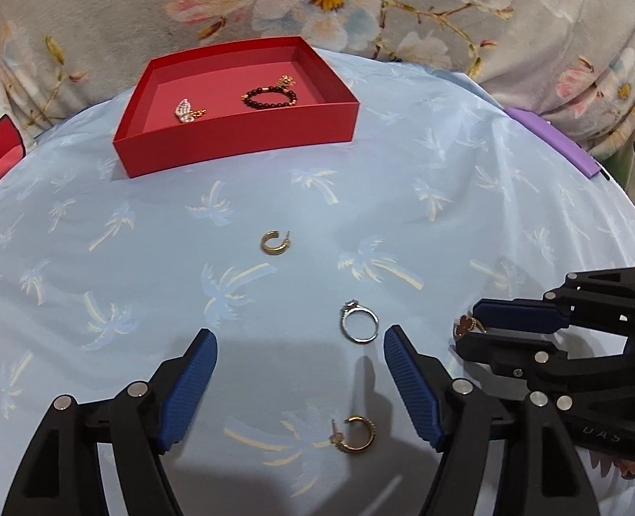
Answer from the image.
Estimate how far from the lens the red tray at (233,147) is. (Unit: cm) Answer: Approximately 25.1 cm.
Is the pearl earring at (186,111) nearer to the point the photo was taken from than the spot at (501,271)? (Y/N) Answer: N.
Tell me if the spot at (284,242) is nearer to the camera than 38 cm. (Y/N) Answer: Y.
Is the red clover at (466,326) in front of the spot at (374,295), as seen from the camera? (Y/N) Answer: Y.
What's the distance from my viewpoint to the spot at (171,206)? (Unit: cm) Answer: Approximately 20.6 cm.
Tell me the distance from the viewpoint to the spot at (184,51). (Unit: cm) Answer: Approximately 31.7 cm.
